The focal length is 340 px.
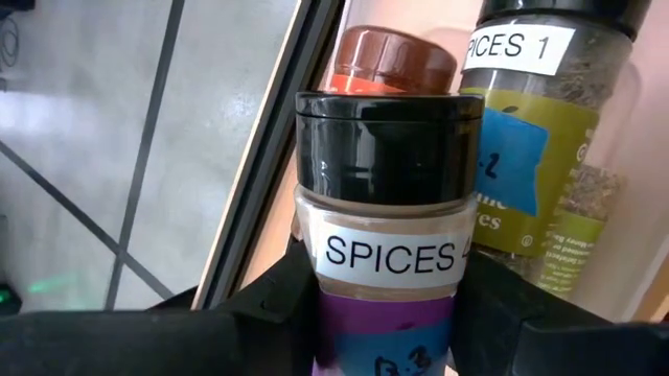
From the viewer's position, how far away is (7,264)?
7.906 feet

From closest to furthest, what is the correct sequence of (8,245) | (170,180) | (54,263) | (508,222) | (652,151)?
(508,222) < (652,151) < (170,180) < (54,263) < (8,245)

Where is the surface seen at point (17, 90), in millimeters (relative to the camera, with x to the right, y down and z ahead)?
(-2069, -655, 2168)

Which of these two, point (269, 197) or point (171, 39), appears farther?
point (171, 39)

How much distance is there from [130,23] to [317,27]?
1828 mm

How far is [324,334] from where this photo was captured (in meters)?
0.077

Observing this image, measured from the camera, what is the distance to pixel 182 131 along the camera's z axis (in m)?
1.477

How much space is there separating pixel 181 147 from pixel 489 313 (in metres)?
1.610

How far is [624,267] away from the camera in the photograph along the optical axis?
15.7 cm

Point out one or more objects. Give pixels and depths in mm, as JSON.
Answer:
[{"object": "purple-labelled jar", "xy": [382, 209], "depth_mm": 65}]

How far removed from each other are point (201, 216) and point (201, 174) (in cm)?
18.2

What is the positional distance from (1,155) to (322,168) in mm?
3256

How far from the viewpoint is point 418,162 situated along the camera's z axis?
0.062 metres

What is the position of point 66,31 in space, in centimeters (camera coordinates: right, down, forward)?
(-149.9, -88.4, 185.2)

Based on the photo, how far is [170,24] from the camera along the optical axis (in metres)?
1.456

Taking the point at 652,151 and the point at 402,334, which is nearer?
the point at 402,334

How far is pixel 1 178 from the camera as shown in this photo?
2.352 m

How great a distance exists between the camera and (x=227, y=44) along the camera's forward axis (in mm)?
1319
